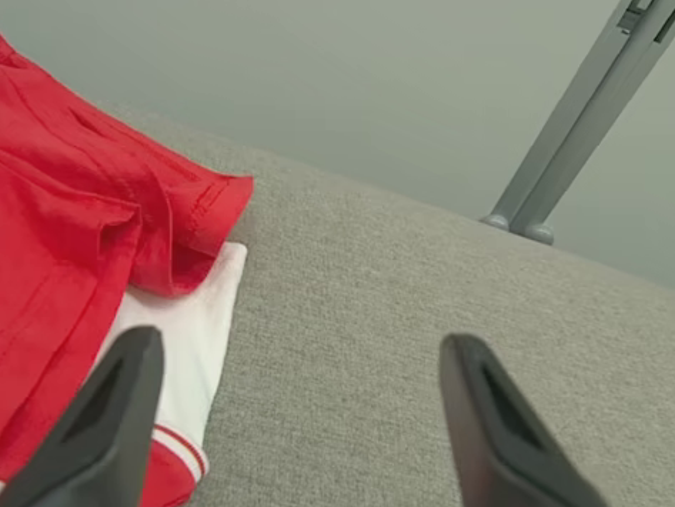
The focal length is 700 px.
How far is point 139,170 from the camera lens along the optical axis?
243 millimetres

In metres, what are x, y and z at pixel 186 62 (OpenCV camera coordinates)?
(-0.125, -0.156, 0.577)

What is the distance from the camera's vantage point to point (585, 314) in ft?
1.219

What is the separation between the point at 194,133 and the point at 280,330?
0.538 ft

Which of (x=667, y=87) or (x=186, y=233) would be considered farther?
(x=667, y=87)

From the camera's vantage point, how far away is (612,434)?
0.294 meters

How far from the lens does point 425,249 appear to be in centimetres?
36.5

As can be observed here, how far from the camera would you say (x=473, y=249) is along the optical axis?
388mm

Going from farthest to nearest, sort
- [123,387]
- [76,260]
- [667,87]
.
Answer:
1. [667,87]
2. [76,260]
3. [123,387]

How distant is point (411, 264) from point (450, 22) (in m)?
0.324

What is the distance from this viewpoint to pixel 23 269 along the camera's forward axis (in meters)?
0.213

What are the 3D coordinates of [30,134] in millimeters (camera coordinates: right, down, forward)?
(-114, -44, 253)

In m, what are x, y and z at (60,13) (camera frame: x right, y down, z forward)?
(-0.215, -0.186, 0.536)

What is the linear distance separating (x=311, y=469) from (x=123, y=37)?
446mm

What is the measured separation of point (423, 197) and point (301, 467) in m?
0.510

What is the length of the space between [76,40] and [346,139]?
0.243 m

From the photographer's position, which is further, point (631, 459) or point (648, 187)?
point (648, 187)

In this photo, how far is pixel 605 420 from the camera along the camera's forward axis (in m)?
0.300

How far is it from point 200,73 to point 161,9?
0.194ft

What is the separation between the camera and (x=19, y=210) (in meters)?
0.229

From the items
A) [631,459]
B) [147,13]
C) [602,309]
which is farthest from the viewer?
[147,13]

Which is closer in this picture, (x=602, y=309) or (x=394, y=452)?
(x=394, y=452)

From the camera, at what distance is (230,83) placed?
59.4cm
